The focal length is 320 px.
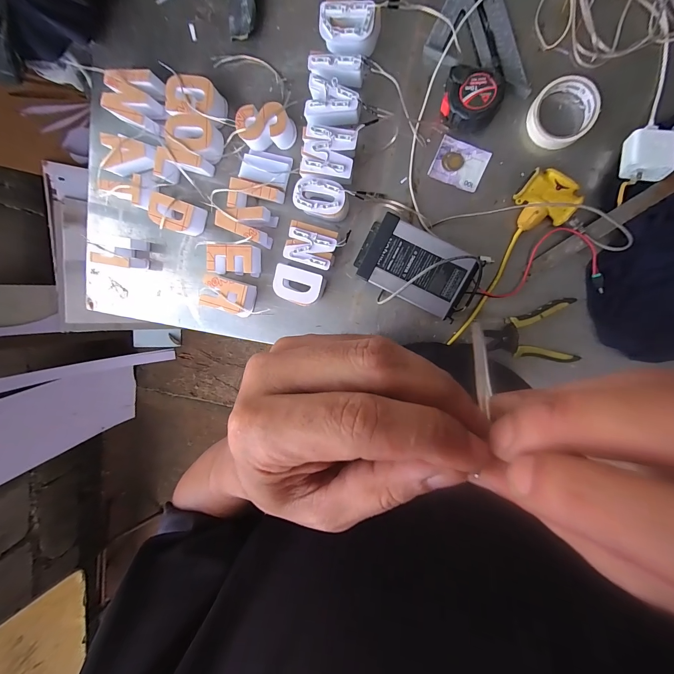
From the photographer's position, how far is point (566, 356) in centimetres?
53.4

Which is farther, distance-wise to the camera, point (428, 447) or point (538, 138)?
point (538, 138)

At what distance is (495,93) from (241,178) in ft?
1.40

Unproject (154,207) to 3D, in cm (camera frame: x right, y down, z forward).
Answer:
(-32.3, -22.8, 55.7)

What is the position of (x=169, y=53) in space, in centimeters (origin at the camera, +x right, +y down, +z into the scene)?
(-30.4, -51.4, 57.2)

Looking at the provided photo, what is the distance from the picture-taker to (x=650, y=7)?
459 mm

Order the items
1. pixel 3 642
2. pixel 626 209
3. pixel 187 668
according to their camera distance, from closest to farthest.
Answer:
pixel 187 668, pixel 626 209, pixel 3 642

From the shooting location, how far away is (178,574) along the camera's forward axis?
0.23 m

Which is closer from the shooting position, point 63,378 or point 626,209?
point 626,209

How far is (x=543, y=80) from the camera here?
1.655 ft

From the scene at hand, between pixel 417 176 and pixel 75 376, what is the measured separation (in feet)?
5.33

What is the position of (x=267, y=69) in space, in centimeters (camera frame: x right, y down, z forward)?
(-12.0, -46.2, 54.5)

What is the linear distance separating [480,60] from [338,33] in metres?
0.22

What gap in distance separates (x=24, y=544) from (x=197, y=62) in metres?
1.96

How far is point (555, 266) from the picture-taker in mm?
514

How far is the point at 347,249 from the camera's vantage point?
567 millimetres

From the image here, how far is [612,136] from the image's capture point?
49.0cm

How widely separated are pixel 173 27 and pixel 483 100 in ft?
1.82

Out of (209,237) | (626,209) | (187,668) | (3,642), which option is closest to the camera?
(187,668)

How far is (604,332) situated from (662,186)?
226 mm

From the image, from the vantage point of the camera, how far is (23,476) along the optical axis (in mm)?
1287

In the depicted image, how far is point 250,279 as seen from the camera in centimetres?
59.3

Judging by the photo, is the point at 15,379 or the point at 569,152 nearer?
the point at 569,152
